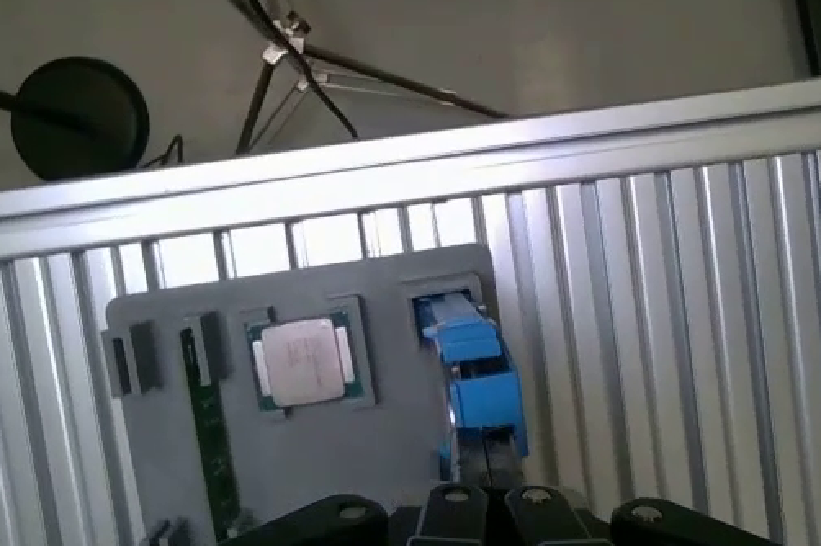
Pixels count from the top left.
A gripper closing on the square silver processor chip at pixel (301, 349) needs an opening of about 1.6 inches.
